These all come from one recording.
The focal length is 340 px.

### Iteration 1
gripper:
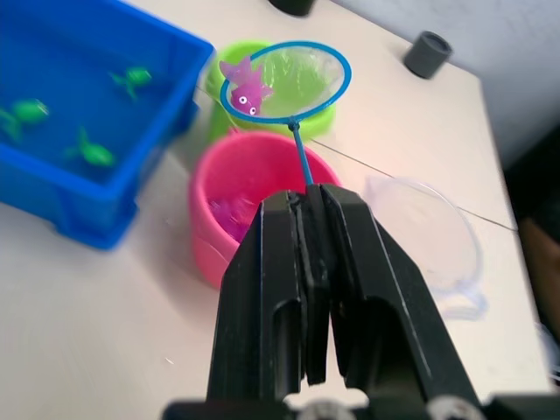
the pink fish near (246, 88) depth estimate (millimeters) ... 212
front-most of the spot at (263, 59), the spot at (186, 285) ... spot at (263, 59)
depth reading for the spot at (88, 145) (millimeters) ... 288

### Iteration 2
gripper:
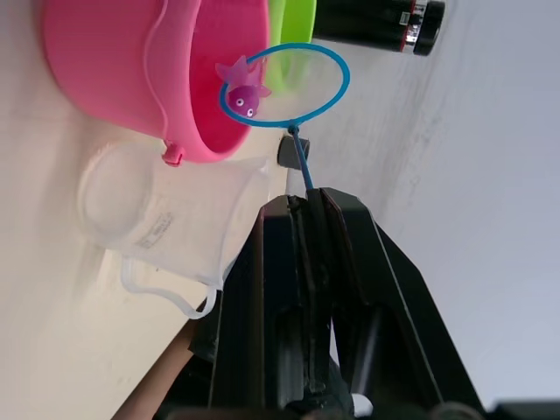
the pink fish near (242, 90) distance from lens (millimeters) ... 193
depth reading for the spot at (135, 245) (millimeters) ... 236
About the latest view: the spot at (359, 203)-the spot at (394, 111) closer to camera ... spot at (359, 203)
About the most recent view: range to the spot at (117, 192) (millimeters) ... 242
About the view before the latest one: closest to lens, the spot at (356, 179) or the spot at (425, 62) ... spot at (356, 179)
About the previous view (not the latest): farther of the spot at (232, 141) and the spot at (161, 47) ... spot at (161, 47)
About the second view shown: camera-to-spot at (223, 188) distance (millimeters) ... 228
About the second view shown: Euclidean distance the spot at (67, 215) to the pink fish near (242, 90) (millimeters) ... 158
